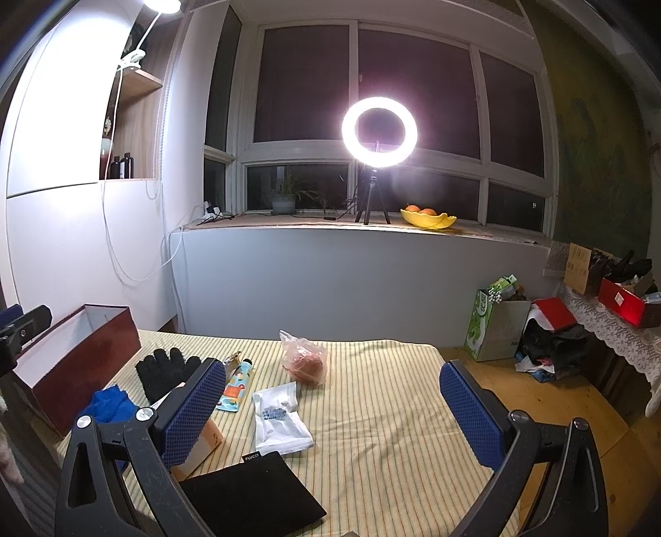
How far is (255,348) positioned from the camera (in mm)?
473

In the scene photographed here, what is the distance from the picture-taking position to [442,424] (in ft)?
0.959

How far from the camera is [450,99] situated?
1.180m

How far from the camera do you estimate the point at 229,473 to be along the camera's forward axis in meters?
0.199

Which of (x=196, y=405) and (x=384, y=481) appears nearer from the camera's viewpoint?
(x=196, y=405)

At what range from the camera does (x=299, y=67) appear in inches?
44.22

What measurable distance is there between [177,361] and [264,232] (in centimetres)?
47.8

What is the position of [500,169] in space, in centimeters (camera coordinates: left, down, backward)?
(-112.8, -78.4, -129.7)

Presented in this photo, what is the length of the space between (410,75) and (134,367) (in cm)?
188.0

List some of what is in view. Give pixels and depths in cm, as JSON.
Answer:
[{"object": "black pouch", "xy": [252, 494], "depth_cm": 18.1}, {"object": "white packet", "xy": [278, 419], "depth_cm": 29.8}, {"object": "colourful tube", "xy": [235, 388], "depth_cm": 34.8}]

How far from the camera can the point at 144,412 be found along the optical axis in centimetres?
6.0

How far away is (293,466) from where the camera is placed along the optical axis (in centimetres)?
23.8

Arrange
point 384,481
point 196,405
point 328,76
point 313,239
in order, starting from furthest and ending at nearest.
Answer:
point 328,76
point 313,239
point 384,481
point 196,405

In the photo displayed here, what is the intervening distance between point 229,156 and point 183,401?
4.846 ft

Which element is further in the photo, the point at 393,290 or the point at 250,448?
the point at 393,290

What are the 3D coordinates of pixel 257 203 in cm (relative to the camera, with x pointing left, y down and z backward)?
(44.7, -50.2, -143.4)

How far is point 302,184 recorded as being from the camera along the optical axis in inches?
52.64

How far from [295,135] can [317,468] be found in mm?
1518
